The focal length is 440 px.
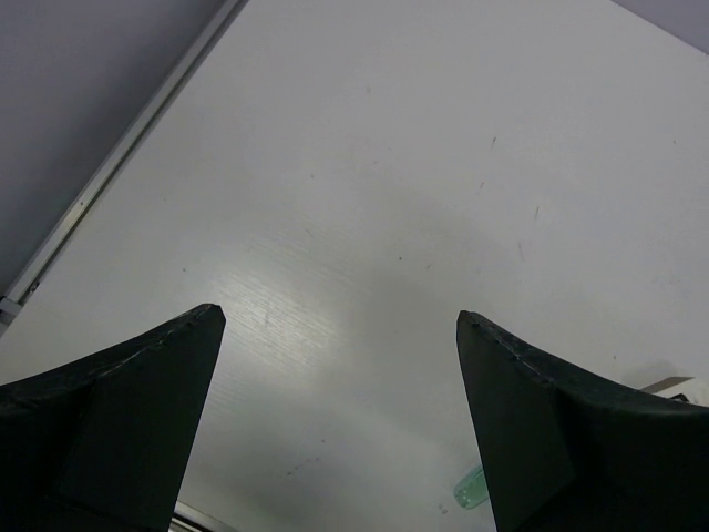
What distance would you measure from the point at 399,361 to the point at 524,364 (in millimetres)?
300

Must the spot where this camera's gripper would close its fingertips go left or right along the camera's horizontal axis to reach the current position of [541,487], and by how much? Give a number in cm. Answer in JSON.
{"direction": "right", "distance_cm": 4.1}

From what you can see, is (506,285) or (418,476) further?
(506,285)

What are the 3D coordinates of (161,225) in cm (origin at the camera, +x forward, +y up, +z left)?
(38.2, 3.9, 17.0)

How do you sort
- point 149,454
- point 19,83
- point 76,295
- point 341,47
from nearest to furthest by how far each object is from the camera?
1. point 149,454
2. point 19,83
3. point 76,295
4. point 341,47

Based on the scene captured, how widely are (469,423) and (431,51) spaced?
1.253 feet

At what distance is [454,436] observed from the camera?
1.249ft

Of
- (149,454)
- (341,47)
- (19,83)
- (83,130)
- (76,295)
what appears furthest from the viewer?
(341,47)

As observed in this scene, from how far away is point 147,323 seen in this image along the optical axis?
36.3cm

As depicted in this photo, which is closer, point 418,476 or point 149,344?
point 149,344

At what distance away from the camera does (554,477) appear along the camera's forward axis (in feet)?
0.249

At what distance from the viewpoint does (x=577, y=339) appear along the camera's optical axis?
418mm

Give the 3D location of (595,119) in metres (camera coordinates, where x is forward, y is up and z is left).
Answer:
(0.481, 0.168, -0.269)

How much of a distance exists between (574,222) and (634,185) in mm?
91

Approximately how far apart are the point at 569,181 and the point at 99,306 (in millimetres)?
468

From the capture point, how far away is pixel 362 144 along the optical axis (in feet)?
1.409

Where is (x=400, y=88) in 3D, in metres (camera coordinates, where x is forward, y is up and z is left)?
(0.451, 0.189, -0.048)

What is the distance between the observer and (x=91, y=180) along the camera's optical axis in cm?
38.9

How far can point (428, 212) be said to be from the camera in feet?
1.392

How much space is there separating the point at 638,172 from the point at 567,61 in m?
0.149

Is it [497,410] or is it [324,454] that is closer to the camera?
[497,410]

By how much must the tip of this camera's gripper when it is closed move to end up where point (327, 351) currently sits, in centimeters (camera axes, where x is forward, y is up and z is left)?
(23.1, -5.5, 1.8)

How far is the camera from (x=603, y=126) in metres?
0.480

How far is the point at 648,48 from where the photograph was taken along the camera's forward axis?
51.6cm

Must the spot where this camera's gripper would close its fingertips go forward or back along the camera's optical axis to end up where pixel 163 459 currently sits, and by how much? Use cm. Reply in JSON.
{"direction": "back", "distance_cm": 4.1}

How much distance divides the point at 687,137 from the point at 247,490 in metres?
0.591

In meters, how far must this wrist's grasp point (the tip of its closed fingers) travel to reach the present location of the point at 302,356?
0.237
